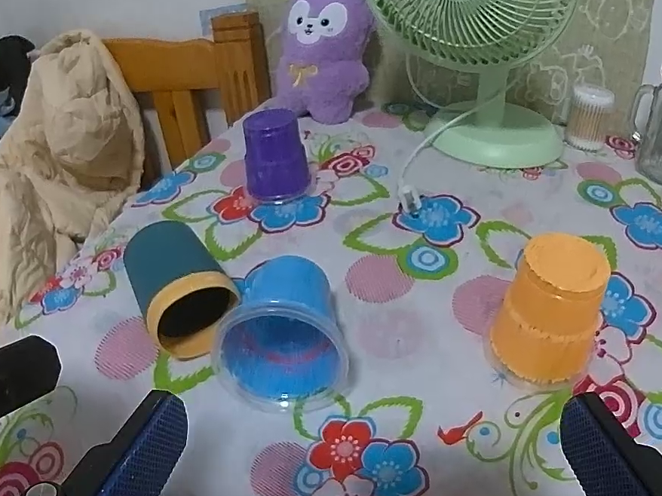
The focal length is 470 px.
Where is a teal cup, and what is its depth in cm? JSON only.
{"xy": [176, 289], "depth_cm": 26.9}
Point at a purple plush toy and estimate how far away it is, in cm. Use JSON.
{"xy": [323, 47], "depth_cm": 54.6}
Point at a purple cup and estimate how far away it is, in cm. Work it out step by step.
Pixel: (274, 156)
Opposite edges: (243, 158), (306, 153)
Size in pixels = √((306 - 243)² + (158 - 153)²) = 63 px
True size ≈ 6.1 cm
Depth = focal length · true size / size in pixels = 470 · 6.1 / 63 = 45.5 cm
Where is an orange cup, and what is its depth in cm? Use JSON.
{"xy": [550, 317], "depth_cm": 24.1}
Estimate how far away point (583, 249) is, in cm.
25.0
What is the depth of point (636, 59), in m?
0.51
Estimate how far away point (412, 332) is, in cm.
31.3
